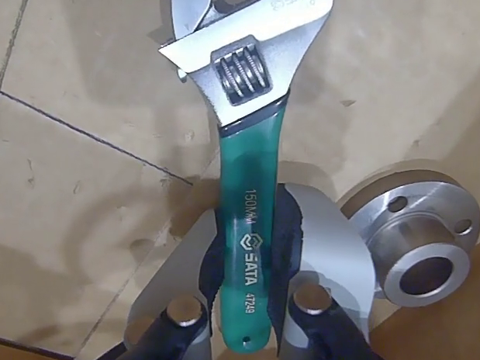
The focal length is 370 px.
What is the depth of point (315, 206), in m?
0.11
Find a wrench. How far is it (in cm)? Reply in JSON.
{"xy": [244, 52], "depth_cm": 9.3}
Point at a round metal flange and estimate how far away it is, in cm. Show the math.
Pixel: (416, 223)
Edges: (395, 172), (447, 295)
Span in pixels = sqrt((447 - 395)**2 + (295 - 172)**2) = 134 px
True span ~ 4.7 cm
Depth = focal length * true span / span in pixels = 370 * 4.7 / 134 = 13.0 cm
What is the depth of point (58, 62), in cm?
9.8
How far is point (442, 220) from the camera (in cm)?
12.7
